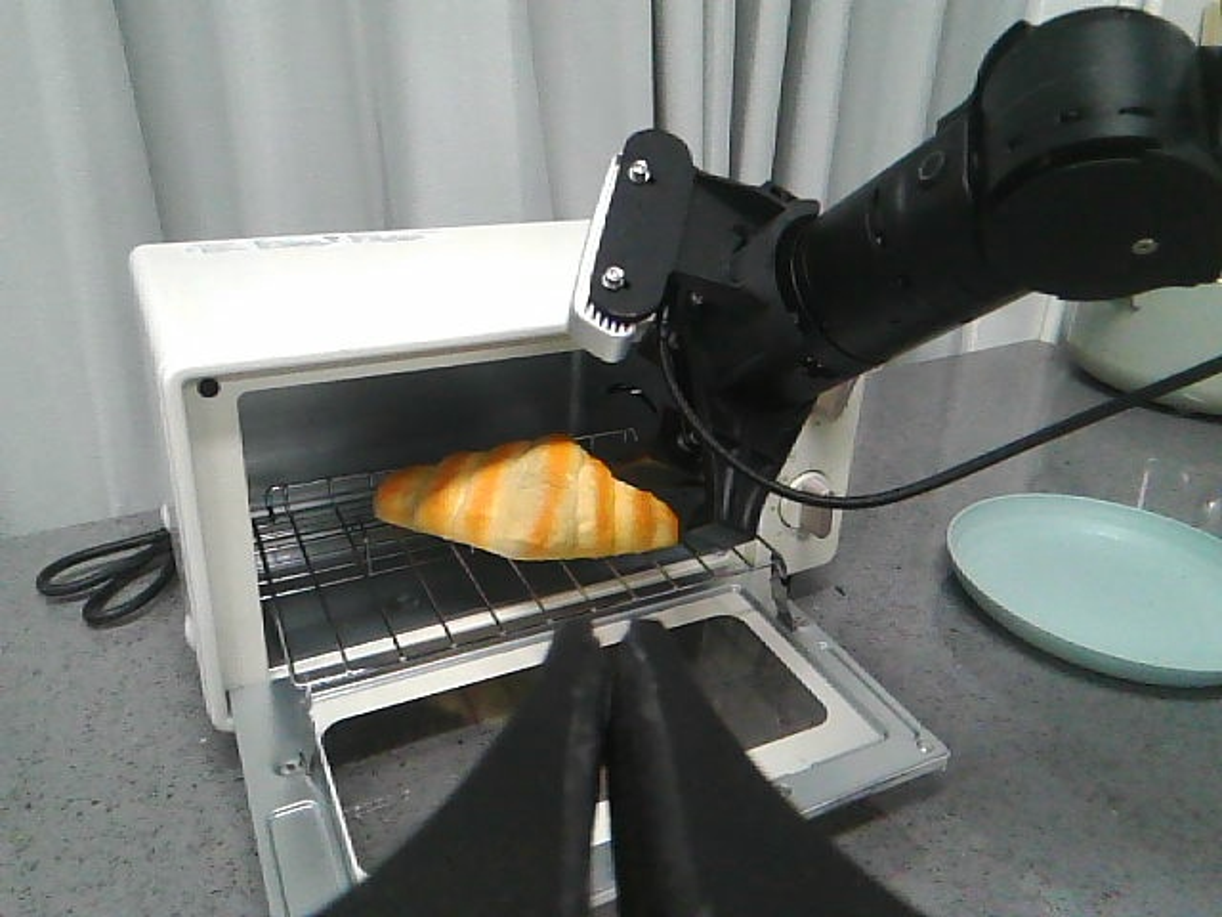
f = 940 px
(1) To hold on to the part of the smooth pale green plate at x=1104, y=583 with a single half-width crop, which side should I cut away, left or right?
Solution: Left.
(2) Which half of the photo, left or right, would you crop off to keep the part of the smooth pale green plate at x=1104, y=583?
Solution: Left.
